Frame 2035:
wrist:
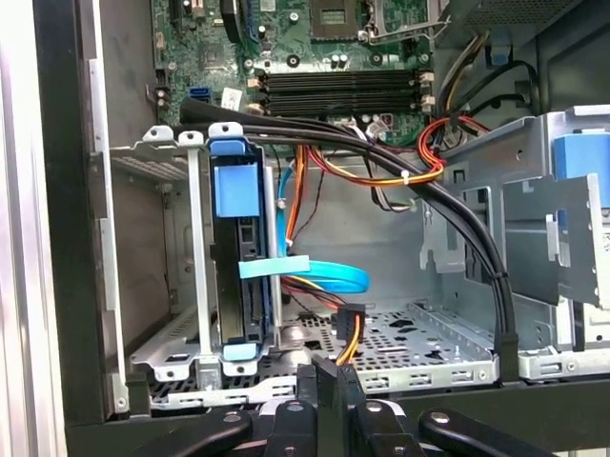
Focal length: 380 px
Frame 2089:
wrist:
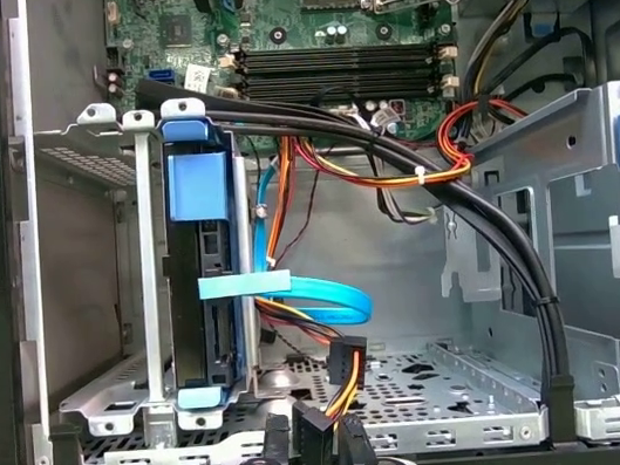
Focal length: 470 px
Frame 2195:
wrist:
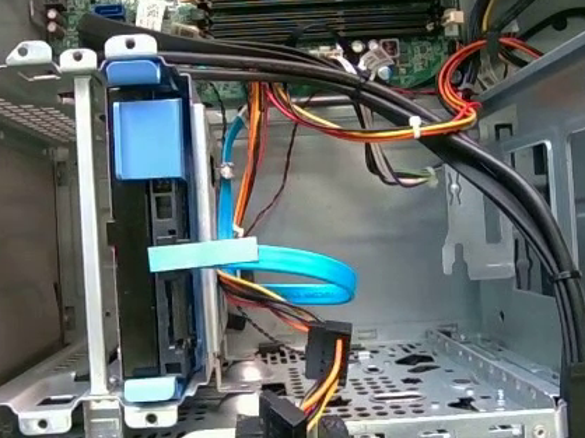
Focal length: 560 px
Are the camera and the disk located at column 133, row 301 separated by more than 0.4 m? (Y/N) N
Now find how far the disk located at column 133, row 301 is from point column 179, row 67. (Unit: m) 0.119 m
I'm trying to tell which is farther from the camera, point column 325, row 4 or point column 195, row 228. Point column 325, row 4
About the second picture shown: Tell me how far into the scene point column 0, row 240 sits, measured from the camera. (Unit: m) 0.160 m
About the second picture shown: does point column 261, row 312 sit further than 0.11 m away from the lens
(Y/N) Y
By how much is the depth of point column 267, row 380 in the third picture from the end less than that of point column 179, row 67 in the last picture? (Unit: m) 0.065 m
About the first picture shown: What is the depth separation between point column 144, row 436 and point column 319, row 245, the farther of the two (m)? 0.178 m
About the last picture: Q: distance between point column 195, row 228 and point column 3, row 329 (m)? 0.115 m
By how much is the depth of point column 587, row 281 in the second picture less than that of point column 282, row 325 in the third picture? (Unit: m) 0.128 m
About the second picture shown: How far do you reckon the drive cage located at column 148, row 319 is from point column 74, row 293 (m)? 0.095 m
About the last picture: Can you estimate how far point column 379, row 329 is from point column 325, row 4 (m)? 0.198 m
